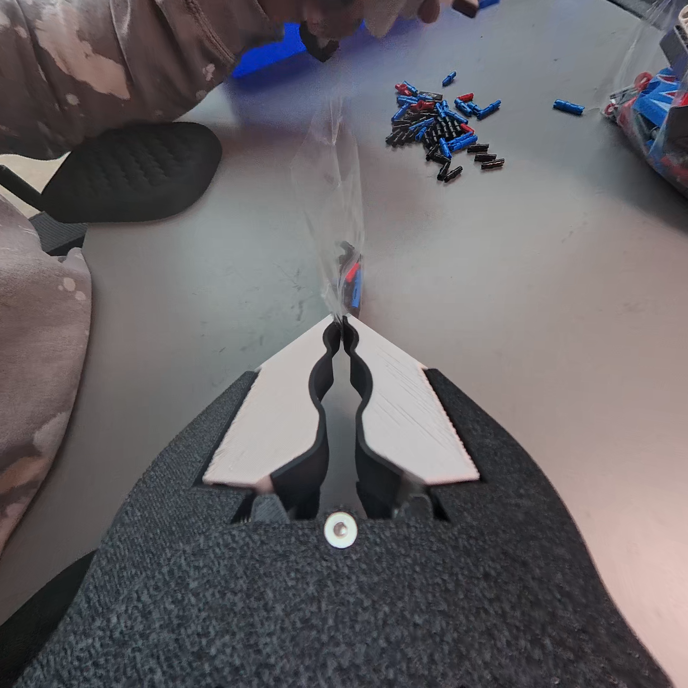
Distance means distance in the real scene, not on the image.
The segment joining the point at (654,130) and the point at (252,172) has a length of 30 cm.
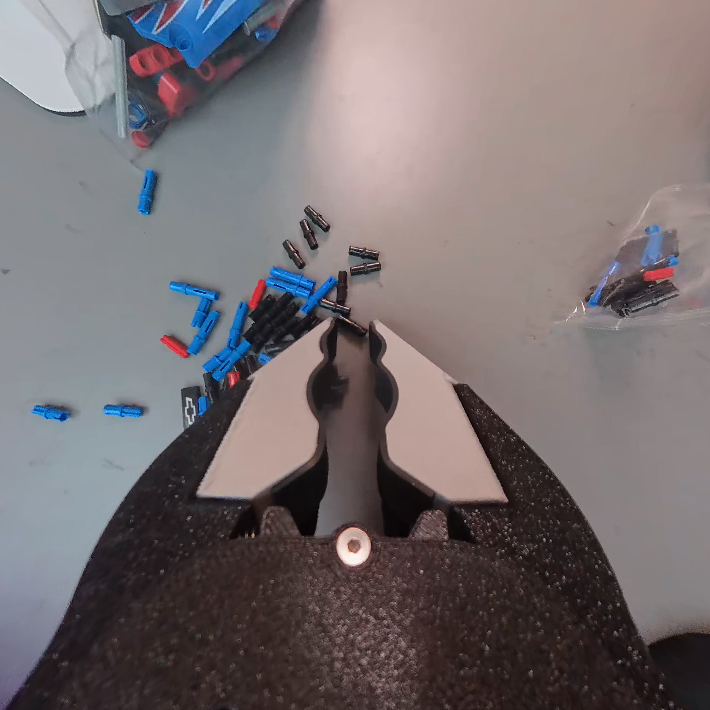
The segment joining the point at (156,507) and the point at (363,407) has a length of 10 cm.
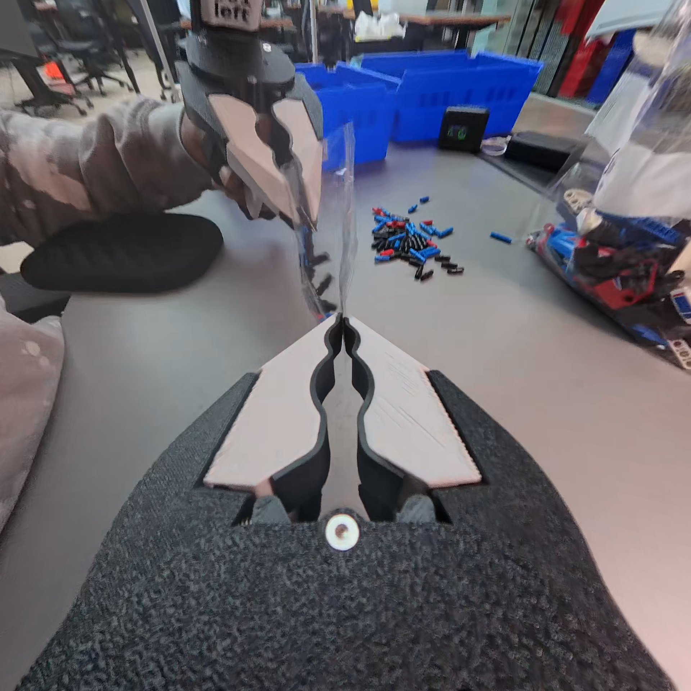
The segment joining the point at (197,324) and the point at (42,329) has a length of 10 cm.
